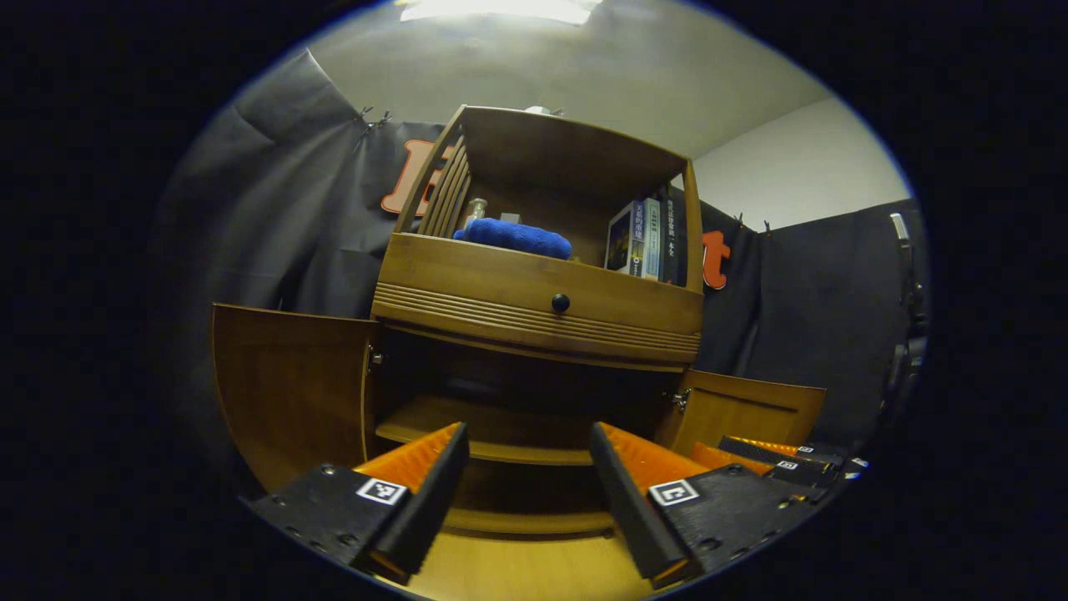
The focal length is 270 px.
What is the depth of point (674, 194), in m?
0.557
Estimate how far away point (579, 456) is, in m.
0.410
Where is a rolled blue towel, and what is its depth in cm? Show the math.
Location: (513, 237)
Edges: (465, 227), (572, 247)
Size in the image = √((572 - 465)² + (247 - 227)²) = 109 px
Physical size ≈ 17.1 cm
Depth = focal length × physical size / size in the image = 270 × 17.1 / 109 = 42.4 cm
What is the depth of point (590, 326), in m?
0.364
